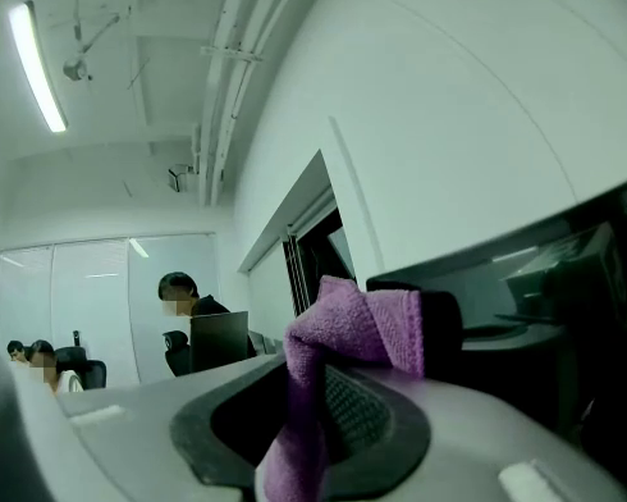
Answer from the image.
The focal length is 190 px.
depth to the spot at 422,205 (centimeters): 45
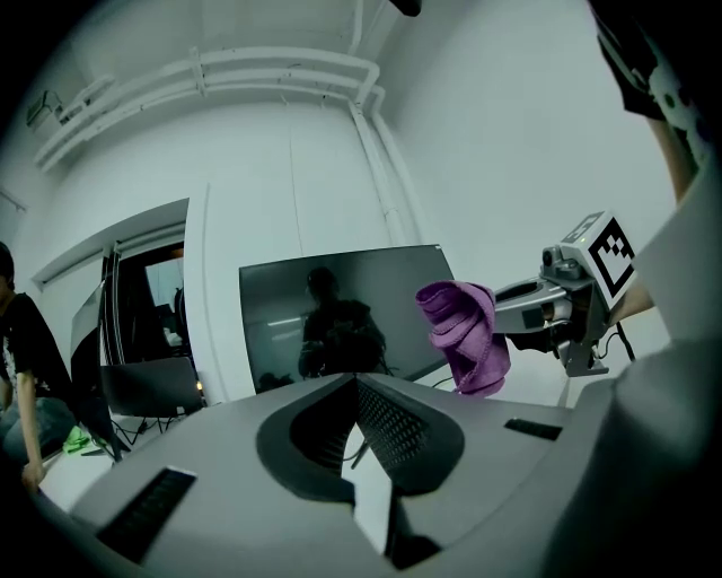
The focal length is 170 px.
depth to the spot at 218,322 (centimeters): 61
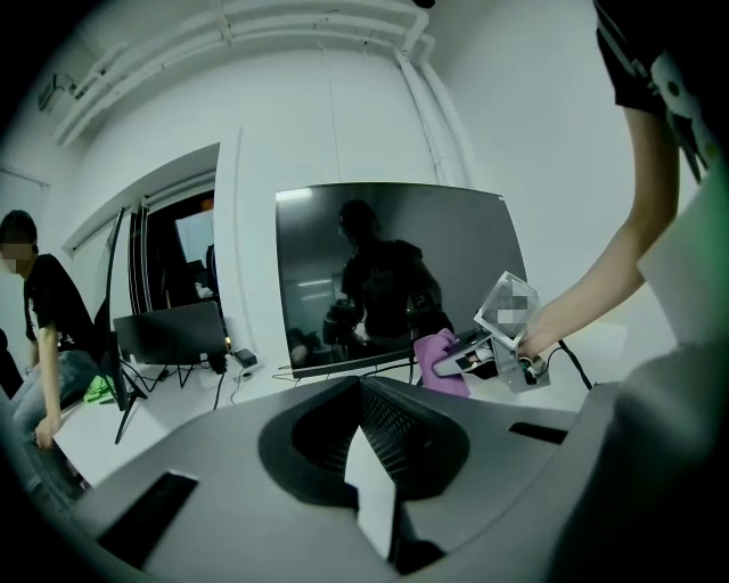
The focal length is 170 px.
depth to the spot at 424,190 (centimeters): 36
